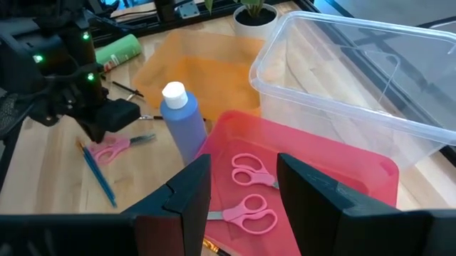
which is narrower irl: the white cap at (174, 94) or the blue bottle at (179, 109)?
A) the blue bottle
B) the white cap
B)
From the camera's view, to reach the green paint bottle at (121, 50), which way must the pink tray at (244, 134) travel horizontally?
A) right
B) left
B)
In the image, is the pink tray at (244, 134) down or up with respect to the green paint bottle at (121, 50)?
A) down
B) up
A)
the spot where the white cap at (174, 94) is: what camera-relative move (left/right, up/down, forward/back) gets the pink tray at (244, 134) there?
A) left: 92 millimeters, down: 50 millimeters, back: 132 millimeters
B) right: 92 millimeters, down: 50 millimeters, back: 132 millimeters
C) left: 92 millimeters, up: 50 millimeters, back: 132 millimeters
D) right: 92 millimeters, up: 50 millimeters, back: 132 millimeters
C)
